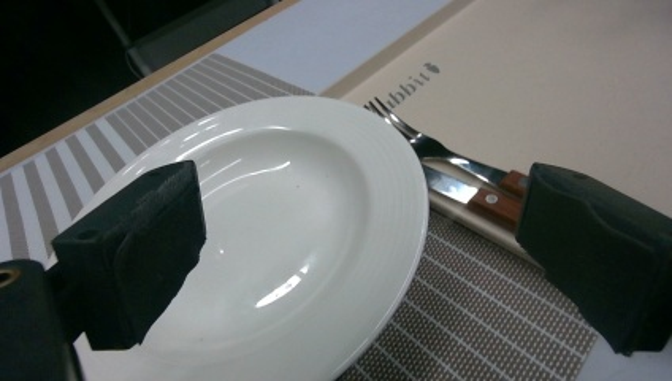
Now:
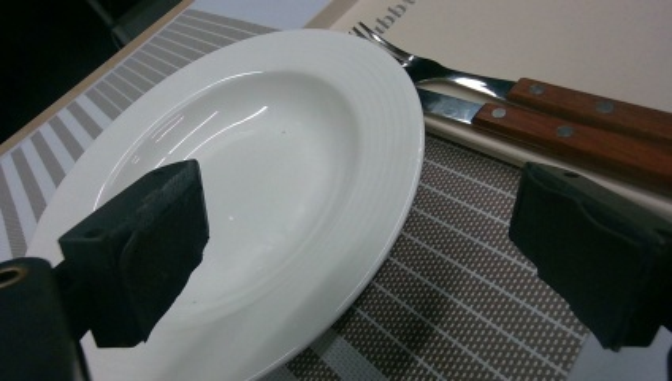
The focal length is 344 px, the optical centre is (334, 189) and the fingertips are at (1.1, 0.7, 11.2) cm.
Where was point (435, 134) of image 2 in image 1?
[438, 210]
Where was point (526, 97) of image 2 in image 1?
[515, 188]
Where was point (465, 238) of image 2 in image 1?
[462, 313]
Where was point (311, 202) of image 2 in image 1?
[321, 257]
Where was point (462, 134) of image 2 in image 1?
[459, 213]
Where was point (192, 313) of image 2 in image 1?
[199, 351]
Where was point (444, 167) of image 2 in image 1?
[446, 243]
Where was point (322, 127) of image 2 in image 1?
[335, 189]
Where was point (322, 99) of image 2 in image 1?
[337, 163]
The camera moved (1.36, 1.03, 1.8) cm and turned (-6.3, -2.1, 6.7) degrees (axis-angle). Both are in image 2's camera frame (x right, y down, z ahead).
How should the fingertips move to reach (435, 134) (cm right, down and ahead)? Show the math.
Same point in image 1: (438, 210)
Lens distortion: small
With the camera's turn undone = (438, 210) rotated by (6.3, 2.1, -6.7) degrees = (452, 159)
Shift in y = 159 - 134 = 25 px
Pixels from centre = 159 - 189 = -30 px
Depth = (focal length * move down - pixels from centre * move ahead) / shift = (344 * 1.03 - (-30) * 1.8) / 25 = (354.32 - (-54)) / 25 = 408.32 / 25 = 16.3 cm
Right of the camera = (x - centre x) * depth / focal length = (435 - 334) * 16.3 / 344 = 4.8 cm
Down from the camera = (y - centre y) * depth / focal length = (134 - 189) * 16.3 / 344 = -2.6 cm
From the fingertips = (right, down, depth) - fingertips = (4.8, -2.6, 16.3) - (1.1, 0.7, 11.2) = (3.7, -3.3, 5.1) cm
Between the fingers? no
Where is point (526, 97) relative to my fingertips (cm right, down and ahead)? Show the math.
Same point in image 1: (515, 188)
Lens distortion: small
With the camera's turn undone = (515, 188) rotated by (6.3, 2.1, -6.7) degrees = (530, 127)
Shift in y = 127 - 97 = 30 px
Pixels from centre = 127 - 189 = -62 px
Depth = (focal length * move down - pixels from centre * move ahead) / shift = (344 * 1.03 - (-62) * 1.8) / 30 = (354.32 - (-111.6)) / 30 = 465.92 / 30 = 15.5 cm
Right of the camera ~ 8.8 cm
Down from the camera ~ -4.2 cm
From the fingertips = (right, down, depth) - fingertips = (8.8, -4.2, 15.5) - (1.1, 0.7, 11.2) = (7.7, -4.9, 4.3) cm
Between the fingers? no
